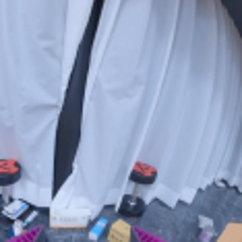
<question>Is the tan box near 121,234 in excess of 100 cm from the lens? (yes/no)</question>
<answer>no</answer>
<question>Is the spot at 28,102 in excess of 120 cm from the lens? (yes/no)</question>
<answer>no</answer>
<question>Is the spot at 232,239 in excess of 40 cm from the lens? (yes/no)</question>
<answer>yes</answer>
